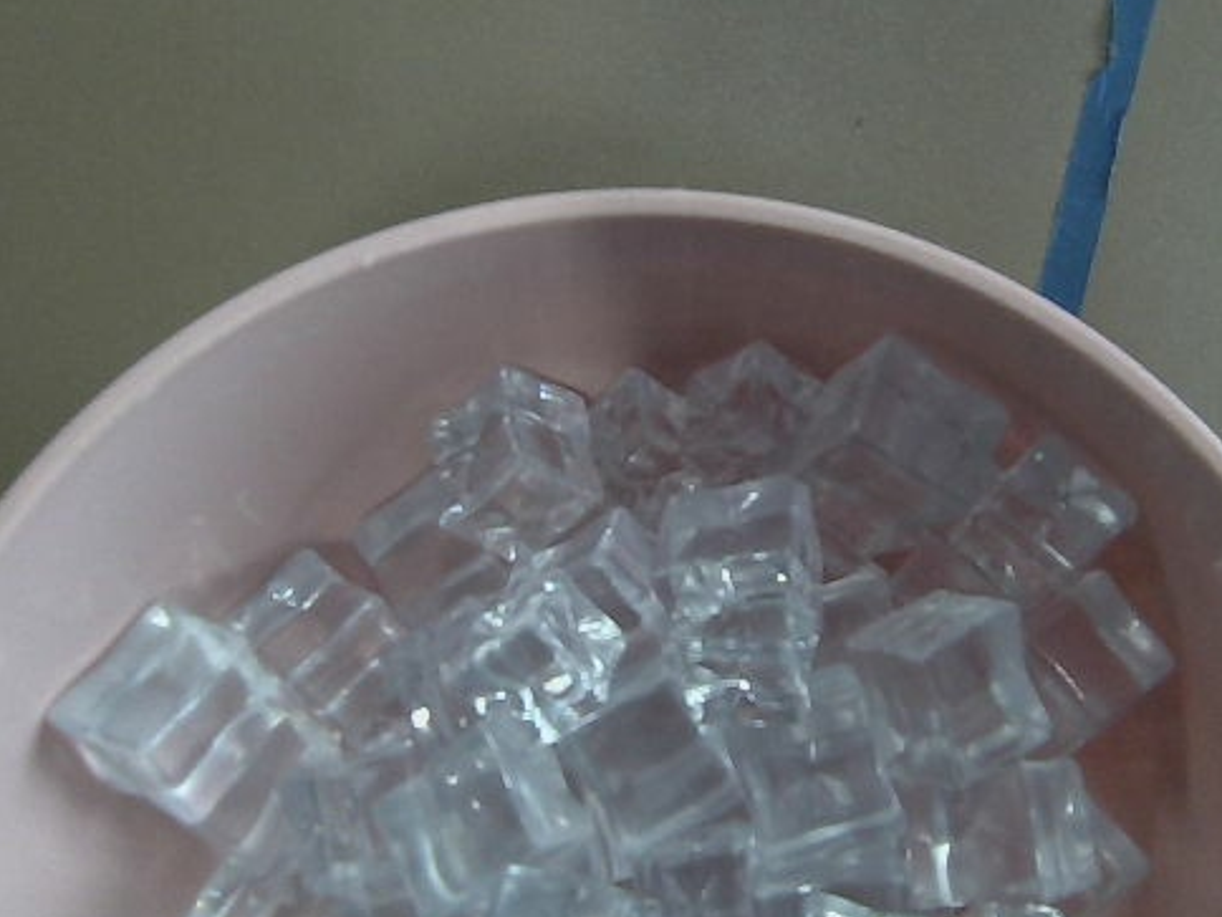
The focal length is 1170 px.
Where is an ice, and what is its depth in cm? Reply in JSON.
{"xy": [943, 660], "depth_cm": 18.6}
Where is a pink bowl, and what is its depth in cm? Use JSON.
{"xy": [271, 420], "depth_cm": 17.0}
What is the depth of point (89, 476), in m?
0.15
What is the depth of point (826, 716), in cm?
18.4
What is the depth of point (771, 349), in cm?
18.9
